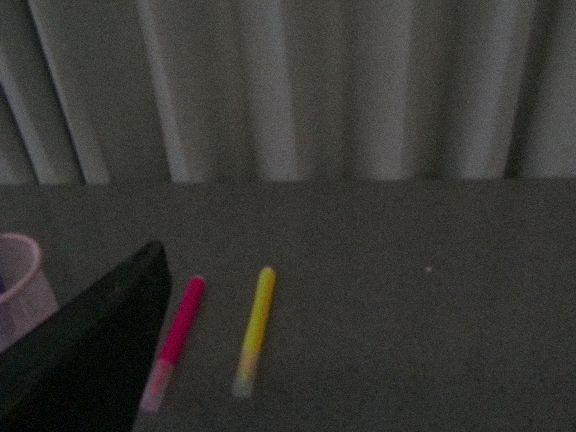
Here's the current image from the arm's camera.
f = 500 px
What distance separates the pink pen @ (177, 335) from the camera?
The depth of the pink pen @ (177, 335) is 16.7 inches.
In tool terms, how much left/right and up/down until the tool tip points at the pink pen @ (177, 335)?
Pointing the fingers straight at the pink pen @ (177, 335) calls for a shift of 5.3 inches left and 11.1 inches down.
